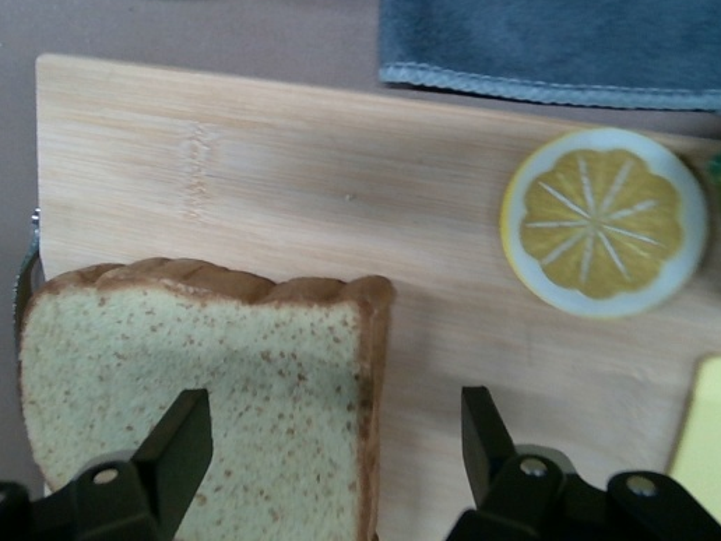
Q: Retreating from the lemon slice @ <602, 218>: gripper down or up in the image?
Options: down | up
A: down
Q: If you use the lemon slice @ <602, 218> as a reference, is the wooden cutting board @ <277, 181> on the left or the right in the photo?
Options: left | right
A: left
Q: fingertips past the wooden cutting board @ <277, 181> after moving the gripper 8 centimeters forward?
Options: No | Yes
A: Yes
